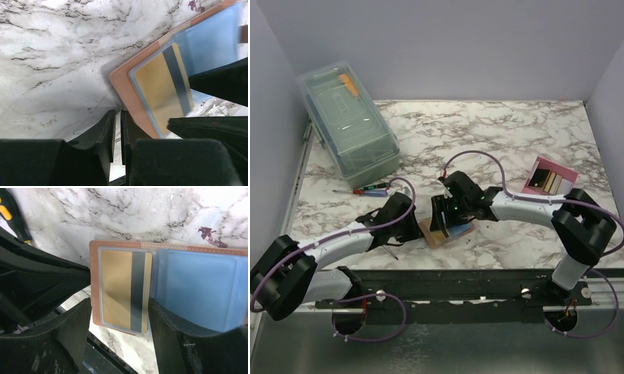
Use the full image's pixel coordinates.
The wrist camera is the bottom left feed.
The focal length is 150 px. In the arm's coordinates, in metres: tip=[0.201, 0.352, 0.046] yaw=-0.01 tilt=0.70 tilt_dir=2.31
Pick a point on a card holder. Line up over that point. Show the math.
Card holder: at (94, 269)
Going straight down, the gripper lands at: (125, 297)
Offset right in the image ≈ -0.037 m
Offset up in the image ≈ 0.026 m
Image right, in the arm's axes = (cos(yaw), sin(yaw)) = (cos(-0.01), sin(-0.01)) = (1.000, -0.010)
Image up, in the arm's axes = (-sin(yaw), cos(yaw)) = (0.010, 1.000)
Move = offset right * image right + offset up * image up = -0.037 * (1.000, -0.010) + 0.026 * (0.010, 1.000) = (-0.037, 0.026) m
Target = tip + move = (0.201, 0.352) + (-0.037, 0.026) = (0.164, 0.378) m
Length of the move = sqrt((-0.037)^2 + 0.026^2) = 0.045 m
Lined up to begin with (within 0.02 m)? 0.045 >= 0.02, so no
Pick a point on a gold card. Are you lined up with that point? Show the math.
Gold card: at (116, 288)
Going straight down, the gripper lands at: (125, 297)
Offset right in the image ≈ -0.010 m
Offset up in the image ≈ 0.008 m
Image right, in the arm's axes = (cos(yaw), sin(yaw)) = (cos(-0.01), sin(-0.01)) = (1.000, -0.010)
Image up, in the arm's axes = (-sin(yaw), cos(yaw)) = (0.010, 1.000)
Move = offset right * image right + offset up * image up = -0.010 * (1.000, -0.010) + 0.008 * (0.010, 1.000) = (-0.010, 0.008) m
Target = tip + move = (0.201, 0.352) + (-0.010, 0.008) = (0.191, 0.360) m
Length of the move = sqrt((-0.010)^2 + 0.008^2) = 0.013 m
Lined up (within 0.02 m)? 0.013 < 0.02, so yes
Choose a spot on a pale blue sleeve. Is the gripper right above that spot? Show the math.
Pale blue sleeve: at (197, 288)
Going straight down, the gripper lands at: (125, 297)
Offset right in the image ≈ 0.067 m
Offset up in the image ≈ 0.022 m
Image right, in the arm's axes = (cos(yaw), sin(yaw)) = (cos(-0.01), sin(-0.01)) = (1.000, -0.010)
Image up, in the arm's axes = (-sin(yaw), cos(yaw)) = (0.010, 1.000)
Move = offset right * image right + offset up * image up = 0.067 * (1.000, -0.010) + 0.022 * (0.010, 1.000) = (0.067, 0.021) m
Target = tip + move = (0.201, 0.352) + (0.067, 0.021) = (0.268, 0.373) m
Length of the move = sqrt(0.067^2 + 0.021^2) = 0.070 m
Lined up (within 0.02 m)? 0.070 >= 0.02, so no
